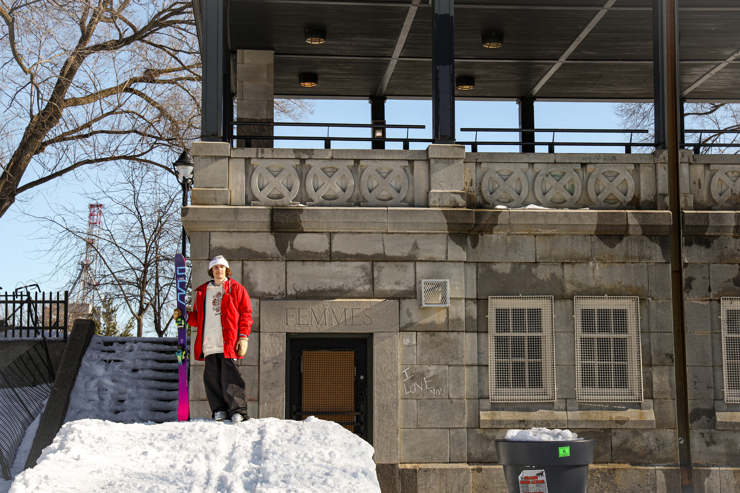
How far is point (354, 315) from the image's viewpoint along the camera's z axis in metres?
9.50

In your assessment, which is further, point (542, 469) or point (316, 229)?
point (316, 229)

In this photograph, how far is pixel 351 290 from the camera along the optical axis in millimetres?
9568

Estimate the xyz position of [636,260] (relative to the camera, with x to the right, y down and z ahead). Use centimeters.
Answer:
(376, 20, 996)

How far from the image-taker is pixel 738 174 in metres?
10.3

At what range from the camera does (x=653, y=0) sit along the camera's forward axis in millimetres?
10714

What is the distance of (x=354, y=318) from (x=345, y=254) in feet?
2.85

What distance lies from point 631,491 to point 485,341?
2.75 meters

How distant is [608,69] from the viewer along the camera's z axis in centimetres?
1507

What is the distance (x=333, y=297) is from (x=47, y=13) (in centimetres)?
1252

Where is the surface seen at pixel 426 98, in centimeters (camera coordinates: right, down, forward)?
(136, -356, 1703)

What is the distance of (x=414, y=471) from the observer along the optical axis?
923cm

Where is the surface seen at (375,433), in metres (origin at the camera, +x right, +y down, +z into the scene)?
(0.07, 2.47, 9.30)

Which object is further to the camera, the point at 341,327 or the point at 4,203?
the point at 4,203

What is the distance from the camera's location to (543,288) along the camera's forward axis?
388 inches

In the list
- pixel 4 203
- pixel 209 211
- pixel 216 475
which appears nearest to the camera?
pixel 216 475

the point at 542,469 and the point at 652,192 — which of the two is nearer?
the point at 542,469

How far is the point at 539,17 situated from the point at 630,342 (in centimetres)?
600

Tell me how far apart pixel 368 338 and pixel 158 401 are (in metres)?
4.79

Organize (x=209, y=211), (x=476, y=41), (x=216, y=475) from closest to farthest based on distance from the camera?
1. (x=216, y=475)
2. (x=209, y=211)
3. (x=476, y=41)

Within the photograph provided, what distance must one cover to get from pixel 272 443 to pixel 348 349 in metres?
2.99

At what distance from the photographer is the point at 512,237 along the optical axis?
9862mm

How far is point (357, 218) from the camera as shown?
9.49 m
